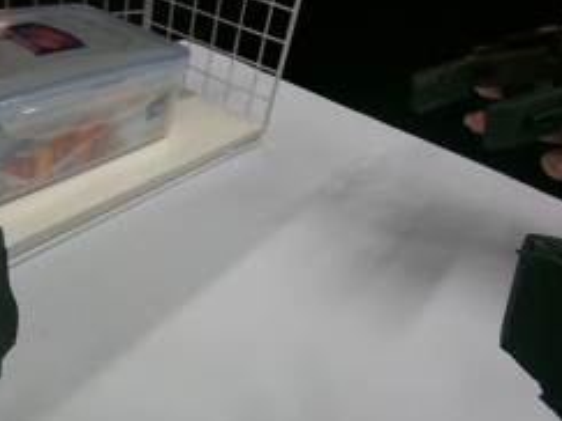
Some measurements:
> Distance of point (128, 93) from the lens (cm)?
Its depth is about 32.0 cm.
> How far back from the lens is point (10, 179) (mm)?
About 269 mm.
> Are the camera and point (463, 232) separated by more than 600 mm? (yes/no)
No.
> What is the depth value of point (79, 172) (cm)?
Around 32.1 cm.
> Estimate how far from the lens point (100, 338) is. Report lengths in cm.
The depth is 23.6 cm.
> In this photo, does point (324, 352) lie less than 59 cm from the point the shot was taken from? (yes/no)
Yes.
